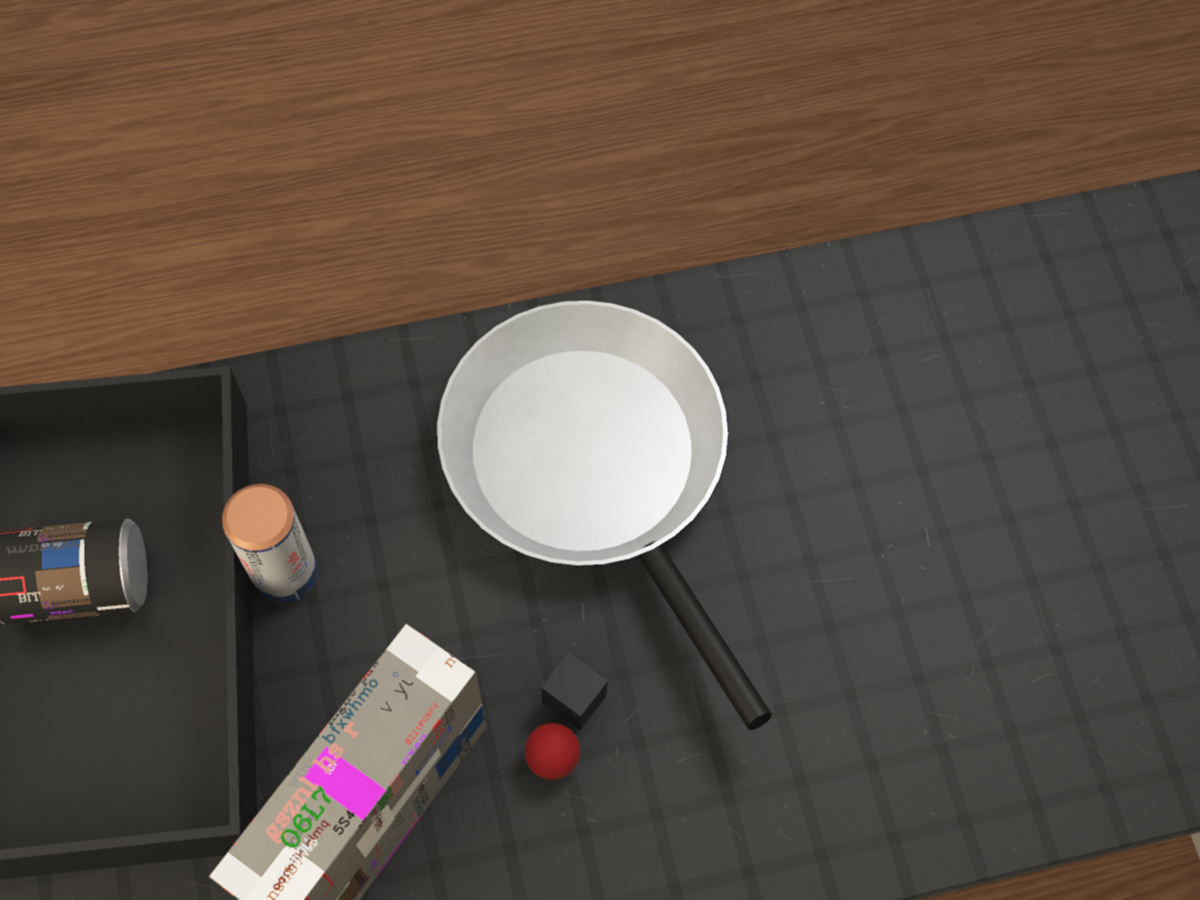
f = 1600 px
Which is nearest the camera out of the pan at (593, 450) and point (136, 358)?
pan at (593, 450)
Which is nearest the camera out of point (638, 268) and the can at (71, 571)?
can at (71, 571)
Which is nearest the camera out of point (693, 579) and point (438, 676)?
point (438, 676)
